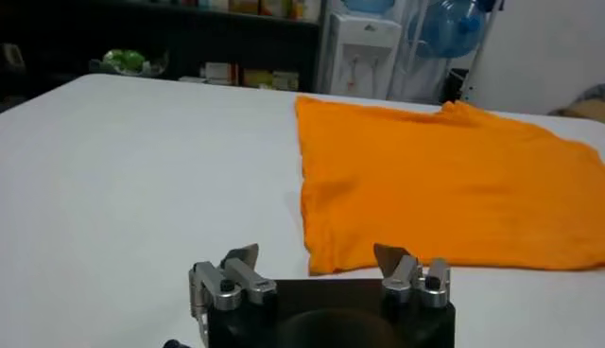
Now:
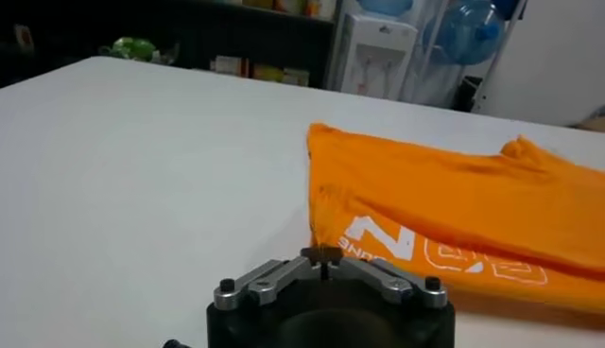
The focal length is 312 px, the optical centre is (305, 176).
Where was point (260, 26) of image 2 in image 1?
[247, 31]
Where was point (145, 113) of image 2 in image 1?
[141, 128]
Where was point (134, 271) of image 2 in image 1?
[144, 274]
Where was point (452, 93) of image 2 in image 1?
[440, 85]
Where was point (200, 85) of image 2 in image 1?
[192, 96]
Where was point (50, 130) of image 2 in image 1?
[54, 150]
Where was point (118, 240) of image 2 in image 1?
[127, 248]
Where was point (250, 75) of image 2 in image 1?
[240, 80]
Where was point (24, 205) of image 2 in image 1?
[38, 221]
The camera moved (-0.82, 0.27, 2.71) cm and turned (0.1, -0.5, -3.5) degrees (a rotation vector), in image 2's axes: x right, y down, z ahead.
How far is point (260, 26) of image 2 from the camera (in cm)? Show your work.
Match in image 1: (247, 31)
Lens distortion: small
Without the rotation = (247, 31) rotated by (-0.1, 0.5, 3.5) degrees = (259, 29)
Parallax in y = 29 - 26 = 3 px, too small to triangulate
Depth ≈ 171.4 cm
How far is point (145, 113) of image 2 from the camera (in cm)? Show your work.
Match in image 1: (141, 128)
Lens distortion: small
Without the rotation = (141, 128) rotated by (-0.1, 0.5, 3.5) degrees = (148, 119)
Parallax in y = 119 - 113 = 6 px, too small to triangulate
Depth ≈ 45.8 cm
